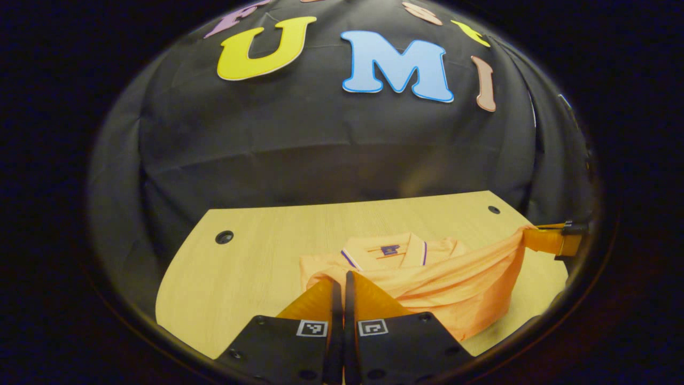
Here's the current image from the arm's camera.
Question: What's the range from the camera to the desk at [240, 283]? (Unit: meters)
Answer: about 0.244 meters

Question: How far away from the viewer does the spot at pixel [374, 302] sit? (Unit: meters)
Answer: about 0.093 meters

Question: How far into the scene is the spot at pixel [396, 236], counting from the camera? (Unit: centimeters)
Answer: about 35.7 centimeters

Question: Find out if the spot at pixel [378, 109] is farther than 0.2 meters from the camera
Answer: yep

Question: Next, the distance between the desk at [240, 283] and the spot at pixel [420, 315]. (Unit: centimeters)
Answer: about 32.0 centimeters

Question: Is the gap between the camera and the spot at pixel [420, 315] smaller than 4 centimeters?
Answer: nope

